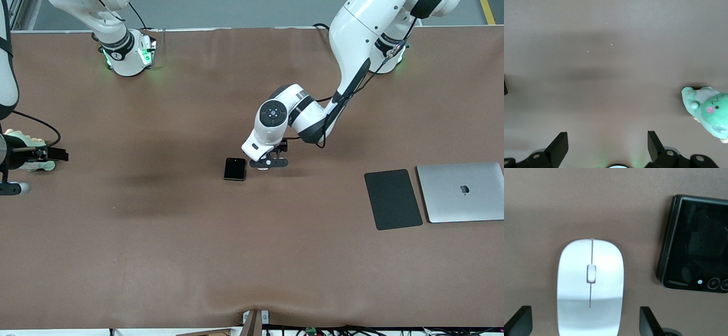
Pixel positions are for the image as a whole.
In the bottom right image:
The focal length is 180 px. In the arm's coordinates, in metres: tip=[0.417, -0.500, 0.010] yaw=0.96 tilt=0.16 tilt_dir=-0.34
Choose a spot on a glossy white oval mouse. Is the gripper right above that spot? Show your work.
Glossy white oval mouse: pixel (590, 290)
Spot straight below the gripper: (585, 317)
Offset right in the picture: about 0.005 m
Offset up in the picture: about 0.029 m
Picture right, in the arm's axes = (cos(yaw), sin(yaw)) = (cos(0.96), sin(0.96)) = (0.574, 0.819)
Picture up, in the arm's axes = (-sin(yaw), cos(yaw)) = (-0.819, 0.574)
Move = offset right * picture right + offset up * picture up = 0.005 * (0.574, 0.819) + 0.029 * (-0.819, 0.574) = (-0.021, 0.021) m
Goal = tip + move = (0.417, -0.500) + (-0.021, 0.021) = (0.396, -0.479) m
Length of the move = sqrt((-0.021)^2 + 0.021^2) = 0.030 m
Lined up (within 0.02 m)? 0.030 >= 0.02, so no
